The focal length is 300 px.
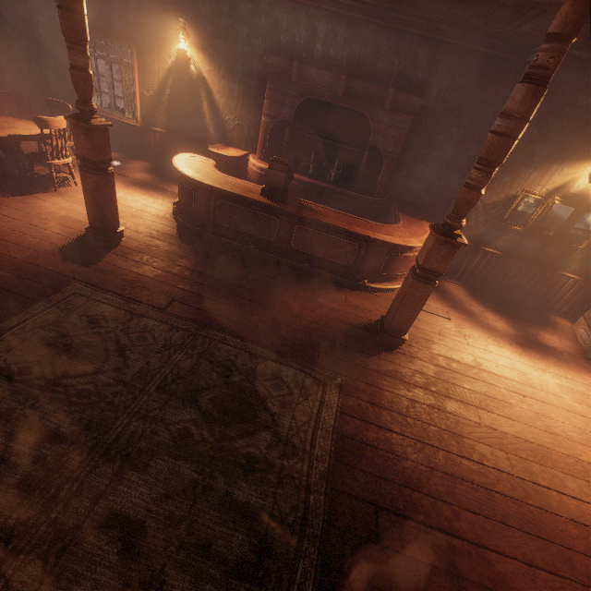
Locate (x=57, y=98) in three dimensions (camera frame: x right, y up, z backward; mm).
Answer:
(-6089, 5048, -7566)

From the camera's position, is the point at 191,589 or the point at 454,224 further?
the point at 454,224

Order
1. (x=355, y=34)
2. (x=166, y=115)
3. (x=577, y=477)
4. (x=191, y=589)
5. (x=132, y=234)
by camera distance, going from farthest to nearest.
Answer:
(x=166, y=115)
(x=355, y=34)
(x=132, y=234)
(x=577, y=477)
(x=191, y=589)

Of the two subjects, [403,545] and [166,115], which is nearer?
[403,545]

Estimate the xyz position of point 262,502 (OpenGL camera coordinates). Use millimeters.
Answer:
(-246, -1557, -2219)

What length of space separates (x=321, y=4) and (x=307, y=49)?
681 millimetres

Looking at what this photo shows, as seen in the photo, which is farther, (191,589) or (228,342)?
(228,342)

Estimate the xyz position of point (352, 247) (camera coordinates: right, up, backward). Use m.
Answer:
(0.92, 0.77, -4.79)

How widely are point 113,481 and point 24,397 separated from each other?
43.3 inches

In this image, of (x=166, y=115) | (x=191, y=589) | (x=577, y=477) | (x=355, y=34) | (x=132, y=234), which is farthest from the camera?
(x=166, y=115)

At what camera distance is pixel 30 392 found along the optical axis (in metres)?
2.47

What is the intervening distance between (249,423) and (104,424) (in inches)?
46.4

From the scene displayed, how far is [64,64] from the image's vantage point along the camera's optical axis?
280 inches

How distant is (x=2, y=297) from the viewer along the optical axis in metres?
3.23

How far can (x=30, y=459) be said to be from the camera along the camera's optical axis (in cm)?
211

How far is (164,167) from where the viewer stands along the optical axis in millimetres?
7809

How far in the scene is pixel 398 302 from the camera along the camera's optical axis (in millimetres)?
3789

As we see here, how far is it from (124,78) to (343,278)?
7.05 meters

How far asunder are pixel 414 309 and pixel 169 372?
2941 millimetres

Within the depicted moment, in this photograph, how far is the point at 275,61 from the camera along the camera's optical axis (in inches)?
223

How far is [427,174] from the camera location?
6504 millimetres

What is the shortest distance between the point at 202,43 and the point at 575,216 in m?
7.97

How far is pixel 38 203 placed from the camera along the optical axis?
4938mm
